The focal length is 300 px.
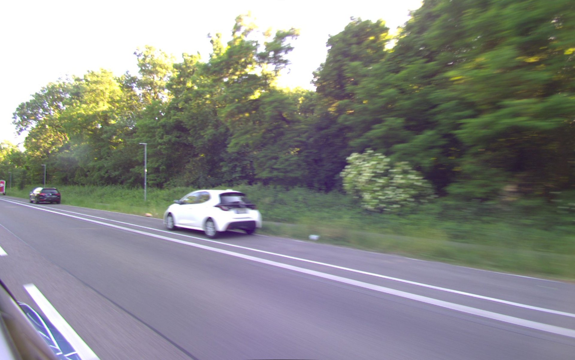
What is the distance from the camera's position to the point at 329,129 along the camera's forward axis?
16433 mm

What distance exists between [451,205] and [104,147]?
138 ft

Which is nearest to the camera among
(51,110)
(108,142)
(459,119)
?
(459,119)

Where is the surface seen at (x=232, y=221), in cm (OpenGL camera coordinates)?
(-151, -125, -896)

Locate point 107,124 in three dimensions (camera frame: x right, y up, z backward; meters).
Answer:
(-24.60, 7.40, -41.79)

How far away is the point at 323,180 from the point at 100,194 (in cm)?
2690

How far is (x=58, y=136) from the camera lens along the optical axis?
200ft

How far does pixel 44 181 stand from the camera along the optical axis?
230 ft

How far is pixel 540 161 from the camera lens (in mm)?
12600

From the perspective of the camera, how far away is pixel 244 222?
366 inches

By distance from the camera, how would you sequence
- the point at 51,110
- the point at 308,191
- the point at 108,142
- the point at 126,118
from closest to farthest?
1. the point at 308,191
2. the point at 126,118
3. the point at 108,142
4. the point at 51,110

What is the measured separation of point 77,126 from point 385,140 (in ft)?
141

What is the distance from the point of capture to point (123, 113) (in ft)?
126

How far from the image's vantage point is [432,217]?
35.6 feet

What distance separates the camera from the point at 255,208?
9.70 m

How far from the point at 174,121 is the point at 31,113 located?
47.4 metres

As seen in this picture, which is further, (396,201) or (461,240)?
(396,201)

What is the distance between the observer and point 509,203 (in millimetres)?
10005

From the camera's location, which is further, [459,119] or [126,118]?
[126,118]

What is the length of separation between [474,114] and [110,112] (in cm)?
4102

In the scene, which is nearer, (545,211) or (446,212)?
(545,211)

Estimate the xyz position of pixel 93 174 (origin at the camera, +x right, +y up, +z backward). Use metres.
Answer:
(-28.27, 0.60, -44.67)

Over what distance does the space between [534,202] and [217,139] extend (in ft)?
73.7
